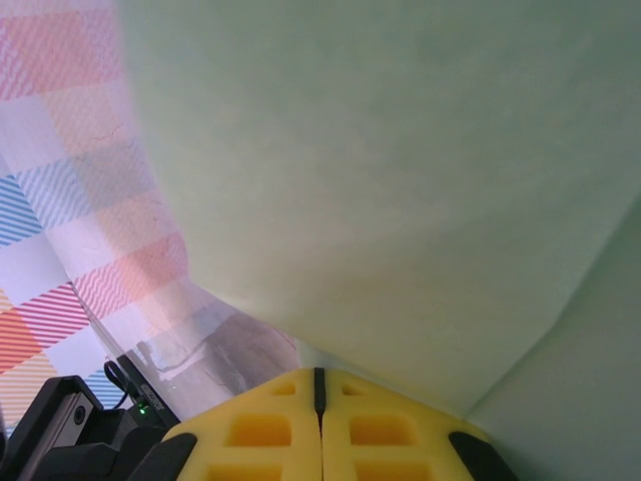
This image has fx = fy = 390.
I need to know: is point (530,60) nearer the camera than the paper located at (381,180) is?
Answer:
yes
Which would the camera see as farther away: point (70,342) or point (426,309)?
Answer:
That's point (70,342).
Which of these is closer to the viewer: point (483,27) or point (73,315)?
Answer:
Point (483,27) is nearer.
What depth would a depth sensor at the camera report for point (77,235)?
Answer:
The camera is 0.313 m from point (77,235).
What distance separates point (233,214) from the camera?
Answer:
Somewhere near 0.095 m.
